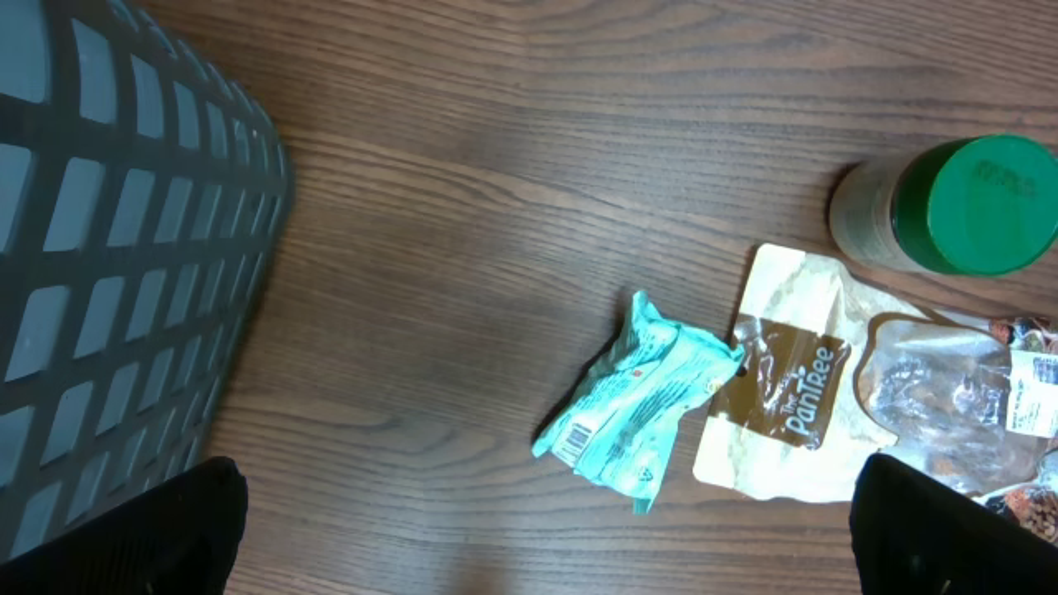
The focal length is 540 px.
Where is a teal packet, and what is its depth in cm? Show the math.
Pixel: (670, 364)
Opposite edges: (589, 480), (687, 325)
Span in the image = sqrt((687 - 589)^2 + (480 - 325)^2) = 183 px
Real span ≈ 11.2 cm
Depth = focal length * real span / span in the image = 540 * 11.2 / 183 = 33.0 cm
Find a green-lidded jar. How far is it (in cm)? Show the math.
Pixel: (946, 209)
Opposite edges: (943, 144), (943, 273)
Span in the image = 273 - 144 = 129 px
Real span ≈ 6.1 cm
Depth = focal length * real span / span in the image = 540 * 6.1 / 129 = 25.5 cm
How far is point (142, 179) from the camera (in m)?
0.163
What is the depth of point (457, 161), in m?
0.323
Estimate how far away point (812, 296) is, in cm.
32.8
